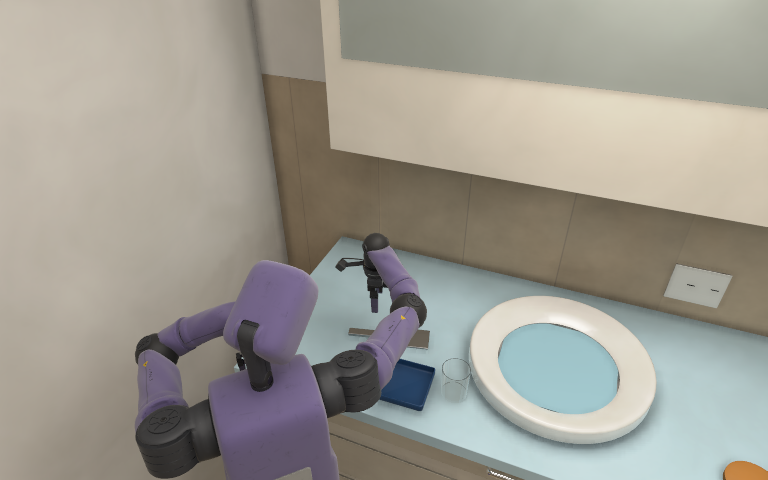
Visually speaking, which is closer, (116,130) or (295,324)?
(295,324)

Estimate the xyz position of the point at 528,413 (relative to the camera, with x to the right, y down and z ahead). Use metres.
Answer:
(0.335, 0.402, 1.208)

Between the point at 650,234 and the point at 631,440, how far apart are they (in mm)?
558

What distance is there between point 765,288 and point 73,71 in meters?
1.755

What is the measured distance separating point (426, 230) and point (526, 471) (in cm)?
81.2

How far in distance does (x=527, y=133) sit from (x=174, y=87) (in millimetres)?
880

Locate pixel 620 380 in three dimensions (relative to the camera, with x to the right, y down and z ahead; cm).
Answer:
(60.4, 35.9, 133.3)

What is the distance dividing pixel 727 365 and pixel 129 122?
163.5 centimetres

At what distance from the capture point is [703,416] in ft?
4.142

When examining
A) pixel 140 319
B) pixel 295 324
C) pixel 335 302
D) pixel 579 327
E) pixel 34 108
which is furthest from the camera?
pixel 335 302

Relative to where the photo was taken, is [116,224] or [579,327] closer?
[116,224]

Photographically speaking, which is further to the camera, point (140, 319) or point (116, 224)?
point (140, 319)

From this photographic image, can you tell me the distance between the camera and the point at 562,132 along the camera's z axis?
45.75 inches

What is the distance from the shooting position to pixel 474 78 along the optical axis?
1172 mm

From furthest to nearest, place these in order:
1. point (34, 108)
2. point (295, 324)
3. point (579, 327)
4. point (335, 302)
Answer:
point (335, 302) → point (579, 327) → point (34, 108) → point (295, 324)

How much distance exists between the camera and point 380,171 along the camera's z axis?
5.495ft

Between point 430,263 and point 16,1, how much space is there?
4.149ft

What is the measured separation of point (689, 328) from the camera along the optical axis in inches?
59.17

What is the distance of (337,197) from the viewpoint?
1.803m

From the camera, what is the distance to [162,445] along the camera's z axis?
0.817 meters

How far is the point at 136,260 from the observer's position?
132.8 centimetres

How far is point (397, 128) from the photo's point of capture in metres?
1.316

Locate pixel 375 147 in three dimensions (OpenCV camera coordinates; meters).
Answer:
(-0.022, -0.243, 1.371)
